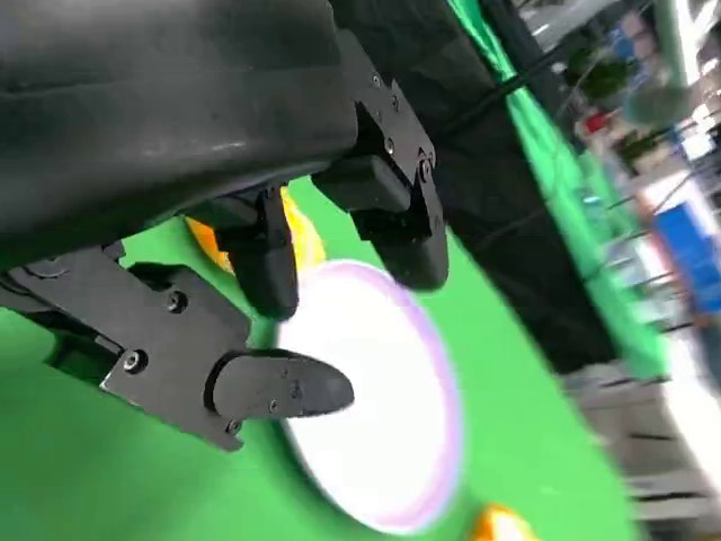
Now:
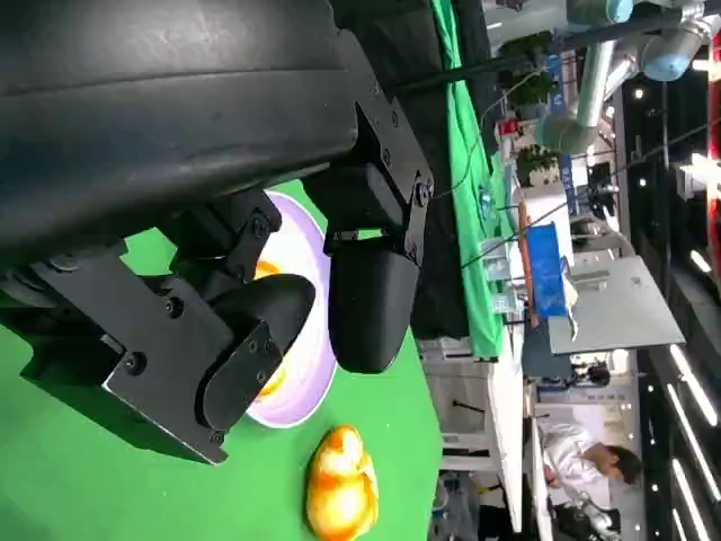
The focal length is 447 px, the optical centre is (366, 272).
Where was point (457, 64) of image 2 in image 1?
[510, 74]
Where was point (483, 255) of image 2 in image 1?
[606, 262]
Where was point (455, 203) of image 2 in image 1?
[554, 216]
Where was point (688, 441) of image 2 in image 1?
out of view
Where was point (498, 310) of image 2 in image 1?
[647, 319]
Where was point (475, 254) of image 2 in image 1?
[596, 263]
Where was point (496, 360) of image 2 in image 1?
[664, 378]
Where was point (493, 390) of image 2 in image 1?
[675, 415]
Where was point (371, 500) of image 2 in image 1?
out of view
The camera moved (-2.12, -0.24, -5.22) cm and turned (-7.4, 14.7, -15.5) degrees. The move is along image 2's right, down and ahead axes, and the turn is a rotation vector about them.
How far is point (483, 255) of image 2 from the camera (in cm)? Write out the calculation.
In image 1: (606, 262)
Lens distortion: small
With the camera's turn undone = (606, 262) rotated by (7.4, -14.7, 15.5) degrees = (477, 252)
Parallax in x = 477 - 483 = -6 px, too small to triangulate
Depth ≈ 101.7 cm
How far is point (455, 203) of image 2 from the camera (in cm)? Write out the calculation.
In image 1: (554, 216)
Lens distortion: small
With the camera's turn undone = (554, 216) rotated by (7.4, -14.7, 15.5) degrees = (448, 198)
Parallax in x = 448 - 455 = -7 px, too small to triangulate
Depth ≈ 97.1 cm
